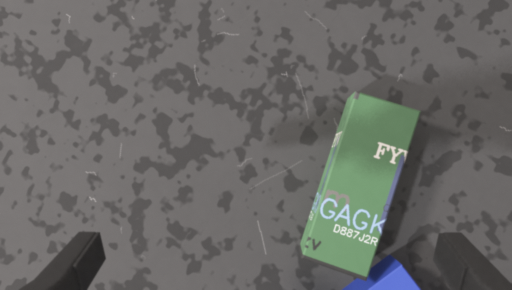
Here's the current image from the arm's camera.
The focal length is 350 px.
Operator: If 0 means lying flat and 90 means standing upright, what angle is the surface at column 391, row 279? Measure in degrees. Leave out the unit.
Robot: 1
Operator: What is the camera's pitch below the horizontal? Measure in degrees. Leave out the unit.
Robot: 85
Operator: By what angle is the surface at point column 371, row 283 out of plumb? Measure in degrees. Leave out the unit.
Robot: 1
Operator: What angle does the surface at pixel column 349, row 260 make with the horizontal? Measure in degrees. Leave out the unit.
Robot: 0
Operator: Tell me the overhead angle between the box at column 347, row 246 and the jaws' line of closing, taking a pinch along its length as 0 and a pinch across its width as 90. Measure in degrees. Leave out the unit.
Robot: 71
